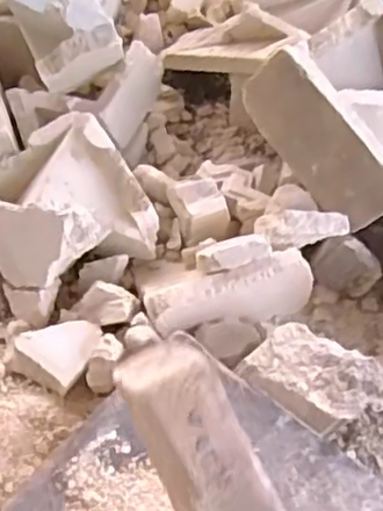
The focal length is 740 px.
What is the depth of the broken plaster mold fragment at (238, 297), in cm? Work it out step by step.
Opposite edges: (147, 315), (313, 277)
Actual size ~ 17.5 cm
Size in the image = sqrt((313 - 147)**2 + (315 - 277)**2) = 170 px
Depth = focal length * actual size / size in the image = 740 * 17.5 / 170 = 76.2 cm
